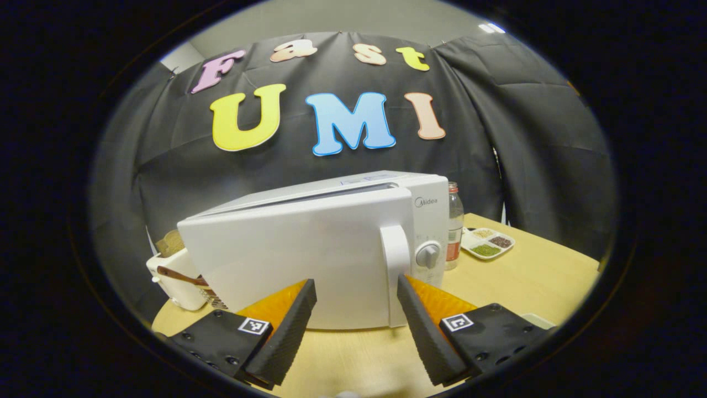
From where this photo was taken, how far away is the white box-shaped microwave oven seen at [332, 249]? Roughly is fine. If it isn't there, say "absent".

16 cm

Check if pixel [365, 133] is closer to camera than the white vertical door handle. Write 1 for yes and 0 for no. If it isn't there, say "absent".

0

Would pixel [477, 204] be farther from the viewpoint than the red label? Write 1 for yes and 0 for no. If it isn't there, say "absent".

1

